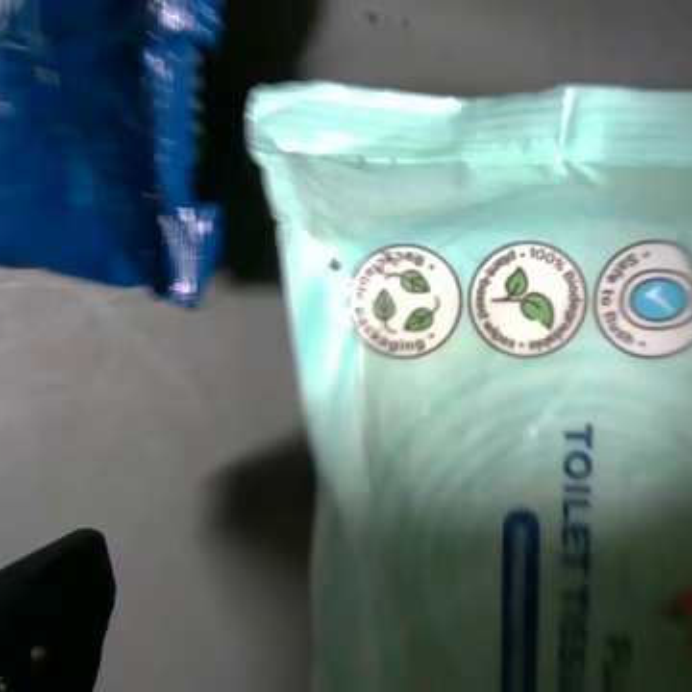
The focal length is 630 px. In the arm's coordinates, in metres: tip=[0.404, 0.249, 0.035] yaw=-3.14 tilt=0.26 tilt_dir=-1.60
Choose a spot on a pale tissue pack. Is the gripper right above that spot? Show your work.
Pale tissue pack: at (560, 248)
Going straight down, the gripper lands at: (399, 567)
Error right in the picture ≈ 0.019 m
Error up in the picture ≈ 0.048 m
Picture right, in the arm's axes = (cos(yaw), sin(yaw)) = (cos(-3.14), sin(-3.14)) = (-1.000, -0.002)
Picture up, in the arm's axes = (-sin(yaw), cos(yaw)) = (0.002, -1.000)
Move = error right · picture right + error up · picture up = 0.019 · (-1.000, -0.002) + 0.048 · (0.002, -1.000) = (-0.019, -0.048) m
New position = tip + move = (0.404, 0.249) + (-0.019, -0.048) = (0.385, 0.201) m
Distance to move = √((-0.019)² + (-0.048)²) = 0.052 m
Lined up (within 0.02 m)? 0.052 ≥ 0.02, so no
